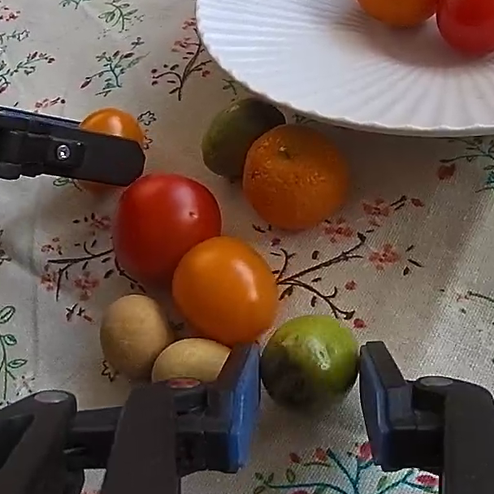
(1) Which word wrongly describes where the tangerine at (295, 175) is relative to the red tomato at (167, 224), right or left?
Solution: left
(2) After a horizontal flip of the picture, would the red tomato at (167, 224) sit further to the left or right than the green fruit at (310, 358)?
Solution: right
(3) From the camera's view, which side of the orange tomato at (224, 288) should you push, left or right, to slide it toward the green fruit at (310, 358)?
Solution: left
